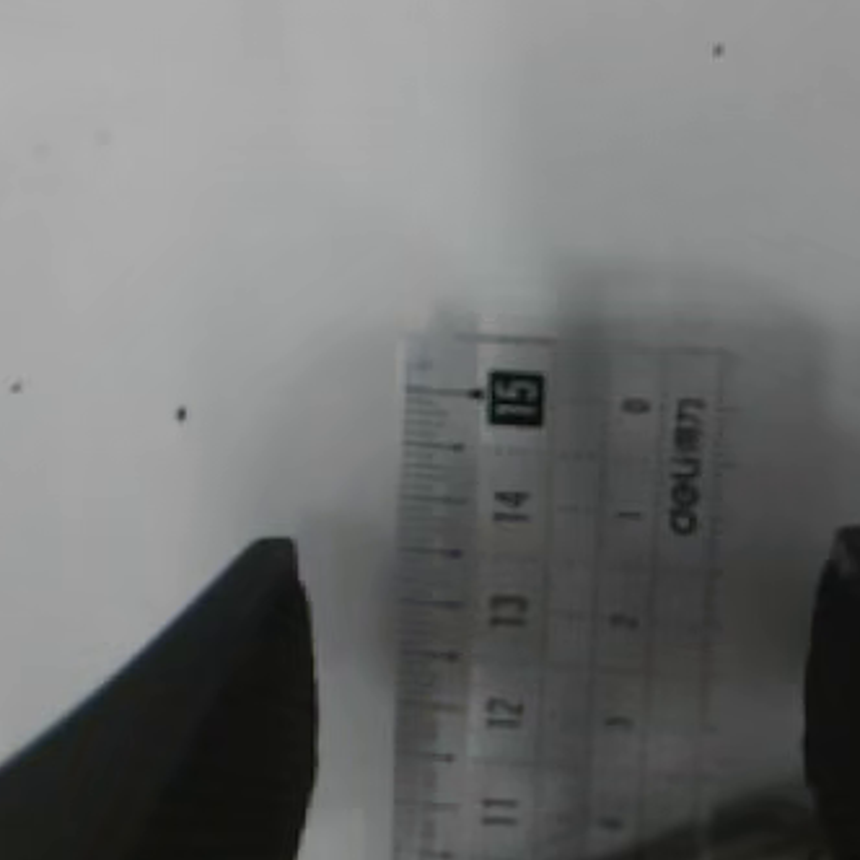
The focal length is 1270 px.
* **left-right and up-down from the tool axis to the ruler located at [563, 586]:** Right: 0.1 cm; down: 0.3 cm.
